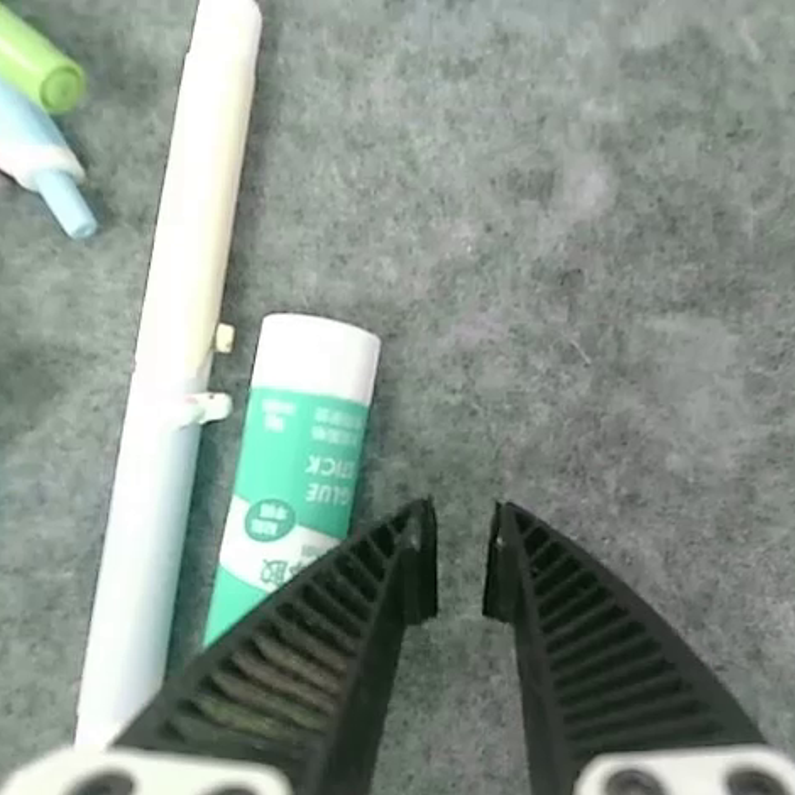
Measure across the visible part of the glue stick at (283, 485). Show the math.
Physical size ≈ 1.9 cm
Endpoints: (235, 476), (353, 498)
Size in the image = sqrt((353 - 235)^2 + (498 - 476)^2) = 120 px
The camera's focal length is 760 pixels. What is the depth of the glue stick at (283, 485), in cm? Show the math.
Distance from the camera = focal length * physical size / size in the image = 760 * 1.9 / 120 = 12.0 cm
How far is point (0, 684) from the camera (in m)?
0.128
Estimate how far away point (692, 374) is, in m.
0.146
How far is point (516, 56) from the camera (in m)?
0.149
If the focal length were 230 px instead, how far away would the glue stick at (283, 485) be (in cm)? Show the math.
Distance from the camera = focal length * physical size / size in the image = 230 * 1.9 / 120 = 3.6 cm
